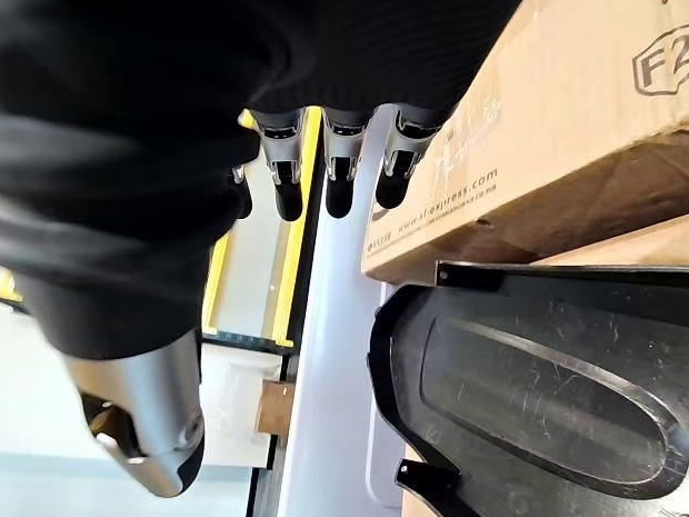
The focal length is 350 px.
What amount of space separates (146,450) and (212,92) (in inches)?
3.03

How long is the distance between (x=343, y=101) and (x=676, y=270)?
14.6cm

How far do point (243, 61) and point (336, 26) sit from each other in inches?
0.82

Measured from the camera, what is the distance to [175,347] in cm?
6.8

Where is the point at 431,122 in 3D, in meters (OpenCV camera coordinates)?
(0.028, -0.043, 0.117)

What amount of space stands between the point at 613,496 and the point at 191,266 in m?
0.192

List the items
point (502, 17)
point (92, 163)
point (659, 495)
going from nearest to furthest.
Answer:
point (92, 163) < point (502, 17) < point (659, 495)

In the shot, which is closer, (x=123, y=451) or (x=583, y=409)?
(x=123, y=451)

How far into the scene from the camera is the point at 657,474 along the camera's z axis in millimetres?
136

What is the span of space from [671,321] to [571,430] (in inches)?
2.57

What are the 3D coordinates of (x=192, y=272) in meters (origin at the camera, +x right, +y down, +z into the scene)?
(-0.027, 0.003, 0.061)

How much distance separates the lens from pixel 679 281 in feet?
0.470

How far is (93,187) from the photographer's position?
0.155 ft

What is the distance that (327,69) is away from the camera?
0.237 feet

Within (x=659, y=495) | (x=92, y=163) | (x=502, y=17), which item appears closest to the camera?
(x=92, y=163)

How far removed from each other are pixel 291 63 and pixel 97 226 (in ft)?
0.138

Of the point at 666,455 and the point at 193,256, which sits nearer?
the point at 193,256

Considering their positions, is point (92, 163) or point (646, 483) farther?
point (646, 483)

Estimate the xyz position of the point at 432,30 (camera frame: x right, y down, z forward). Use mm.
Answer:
(16, -42, 68)

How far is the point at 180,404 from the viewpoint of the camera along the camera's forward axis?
0.249ft

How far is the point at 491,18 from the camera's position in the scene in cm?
6.8

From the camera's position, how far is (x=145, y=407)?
0.231 ft

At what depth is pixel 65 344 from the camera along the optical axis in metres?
0.058
